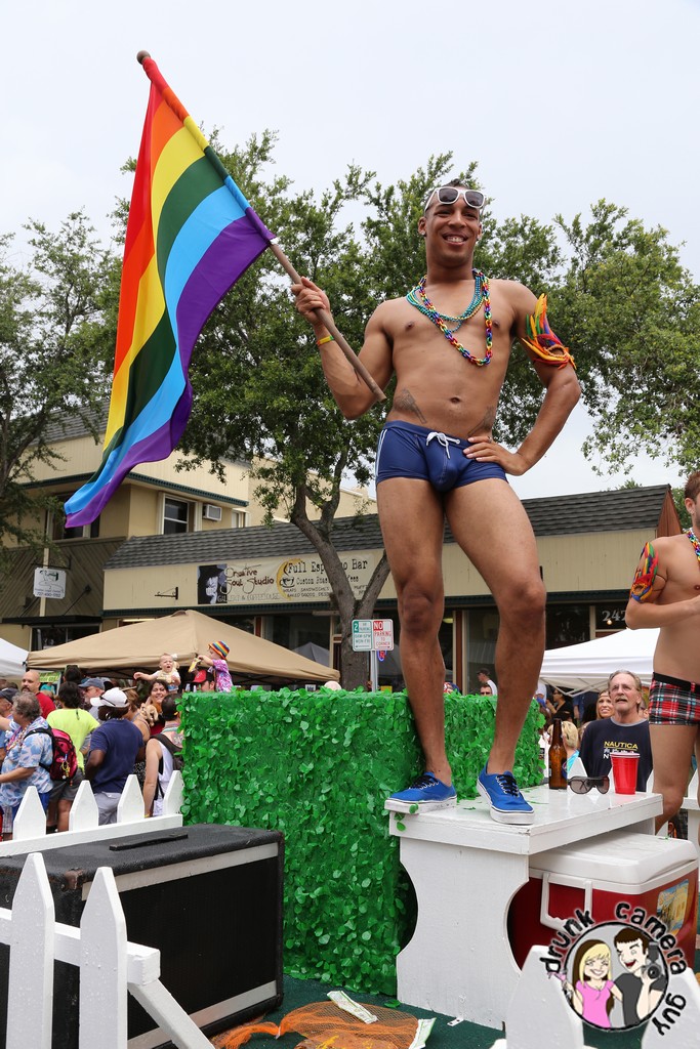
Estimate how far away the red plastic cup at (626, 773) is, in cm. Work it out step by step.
Opposite edges: (624, 751), (624, 795)
Physical size ≈ 19.2 cm
Size in pixels = 795 − 751 = 44 px
Focal length ≈ 880 px
Depth = focal length × physical size ÷ size in pixels = 880 × 19.2 ÷ 44 = 384.0 cm
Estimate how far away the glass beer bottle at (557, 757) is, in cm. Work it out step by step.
Opposite edges: (558, 717), (558, 789)
Physical size ≈ 34.3 cm
Size in pixels = 789 − 717 = 72 px
Depth = focal length × physical size ÷ size in pixels = 880 × 34.3 ÷ 72 = 419.2 cm
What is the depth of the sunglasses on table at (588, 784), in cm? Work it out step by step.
Opposite edges: (567, 785), (609, 785)
Physical size ≈ 17.0 cm
Size in pixels = 609 − 567 = 42 px
Depth = focal length × physical size ÷ size in pixels = 880 × 17.0 ÷ 42 = 356.2 cm
